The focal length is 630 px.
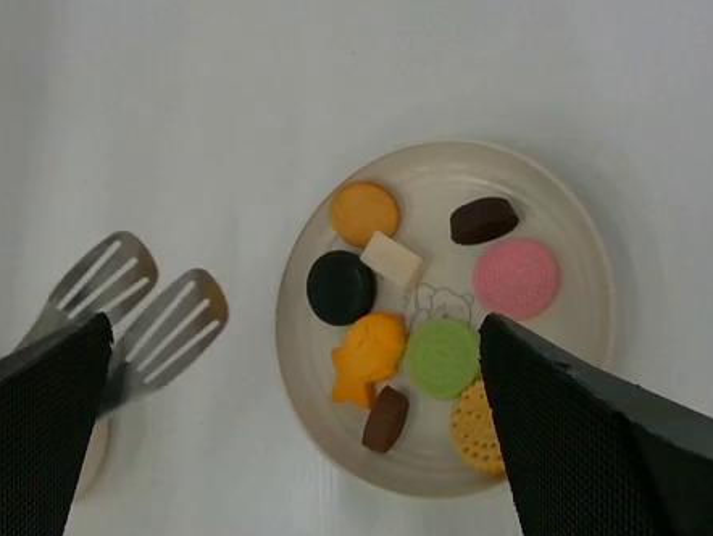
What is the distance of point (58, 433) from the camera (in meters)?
0.115

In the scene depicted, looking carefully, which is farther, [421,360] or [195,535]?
[195,535]

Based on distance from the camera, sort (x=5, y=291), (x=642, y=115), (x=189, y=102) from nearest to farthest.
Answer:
1. (x=642, y=115)
2. (x=189, y=102)
3. (x=5, y=291)

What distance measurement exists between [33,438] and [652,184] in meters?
0.311

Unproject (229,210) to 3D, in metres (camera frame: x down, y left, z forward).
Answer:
(-0.043, 0.096, 0.471)

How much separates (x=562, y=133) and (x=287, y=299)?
19.0cm

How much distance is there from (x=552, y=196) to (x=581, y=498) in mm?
255

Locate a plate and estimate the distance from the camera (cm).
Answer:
(444, 183), 37.7 cm

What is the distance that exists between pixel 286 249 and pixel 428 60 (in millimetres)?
157

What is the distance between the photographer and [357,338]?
1.209ft

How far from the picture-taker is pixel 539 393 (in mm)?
116

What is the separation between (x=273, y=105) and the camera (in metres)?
0.472

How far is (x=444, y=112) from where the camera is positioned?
0.397 m

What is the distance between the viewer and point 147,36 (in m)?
0.575

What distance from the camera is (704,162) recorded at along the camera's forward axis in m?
0.318

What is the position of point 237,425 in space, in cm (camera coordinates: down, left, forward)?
(10.6, 8.0, 42.7)

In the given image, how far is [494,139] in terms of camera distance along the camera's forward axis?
376mm

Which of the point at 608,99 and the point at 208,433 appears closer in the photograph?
the point at 608,99
